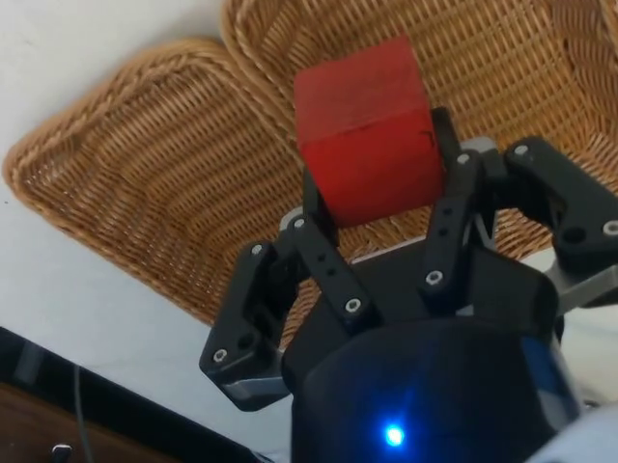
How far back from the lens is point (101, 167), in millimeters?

461 mm.

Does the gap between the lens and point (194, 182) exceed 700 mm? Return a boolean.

False

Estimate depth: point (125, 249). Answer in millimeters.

472 mm.

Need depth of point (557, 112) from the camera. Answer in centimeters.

41.9 cm.

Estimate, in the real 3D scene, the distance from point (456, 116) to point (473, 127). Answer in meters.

0.018 m.

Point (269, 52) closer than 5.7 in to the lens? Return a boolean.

False

